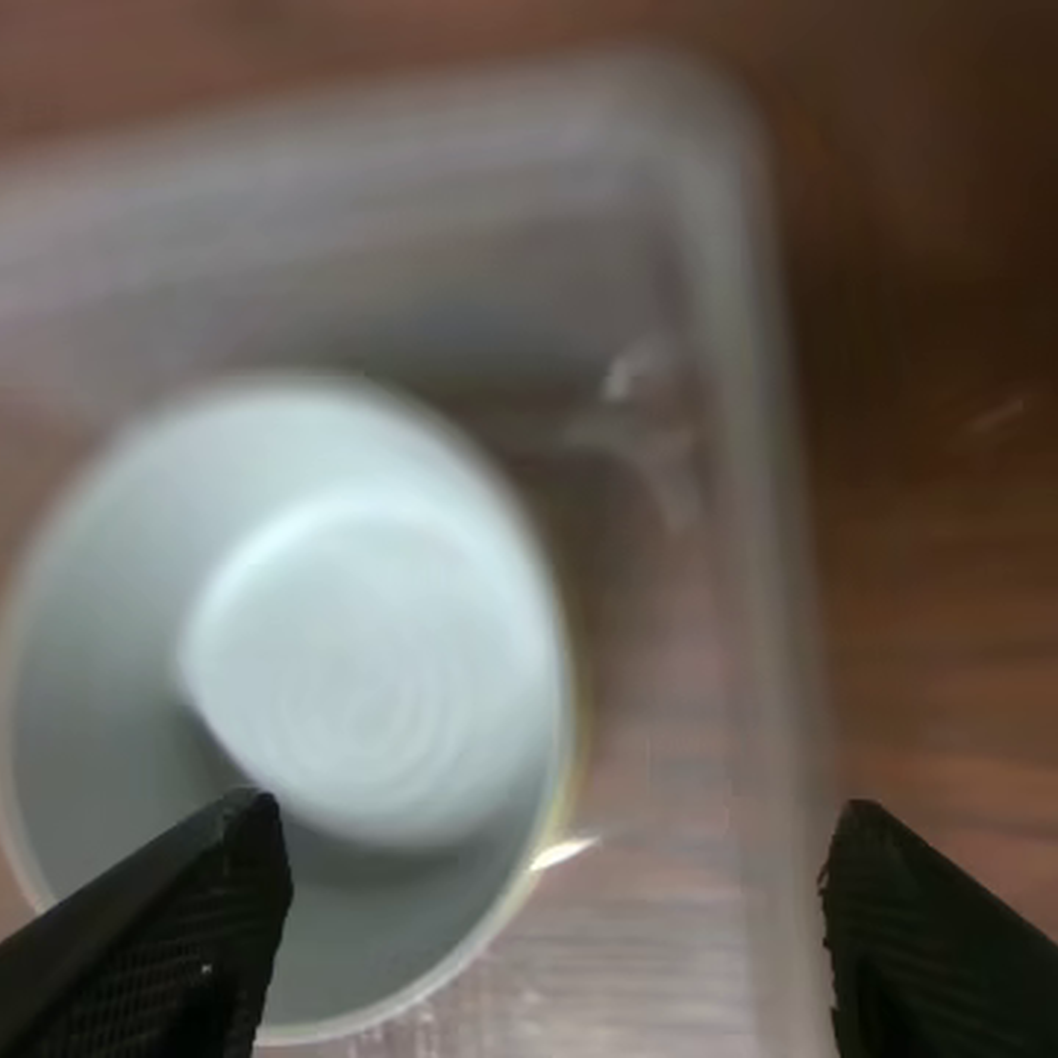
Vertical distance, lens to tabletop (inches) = 8.8
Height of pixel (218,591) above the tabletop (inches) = 1.7
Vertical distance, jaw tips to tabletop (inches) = 5.0
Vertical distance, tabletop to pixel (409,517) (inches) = 1.4
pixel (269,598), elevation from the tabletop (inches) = 1.5
